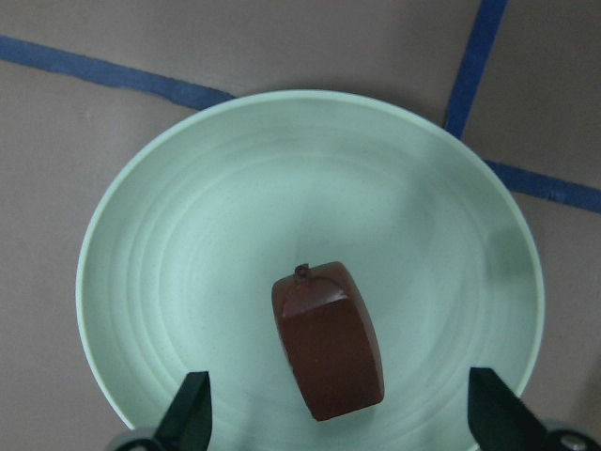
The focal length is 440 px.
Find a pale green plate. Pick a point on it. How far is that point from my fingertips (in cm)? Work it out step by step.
Where the fingertips would meet: at (336, 383), depth ≈ 16.0 cm
Pale green plate: at (268, 183), depth ≈ 18.7 cm
Forward = object depth - fingertip depth = 18.7 - 16.0 = 2.7 cm
Right of the fingertips ≈ -2.7 cm
Down from the fingertips ≈ -7.6 cm
Total distance = sqrt(forward^2 + right^2 + down^2) = sqrt(2.7^2 + (-2.7)^2 + (-7.6)^2) = 8.5 cm
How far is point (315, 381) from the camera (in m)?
0.167
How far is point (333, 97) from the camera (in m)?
0.156
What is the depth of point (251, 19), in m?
0.175
